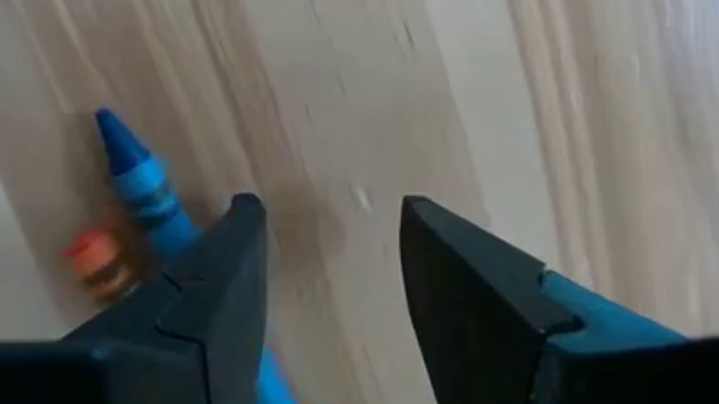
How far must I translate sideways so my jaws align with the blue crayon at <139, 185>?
That's 38 millimetres to the left.
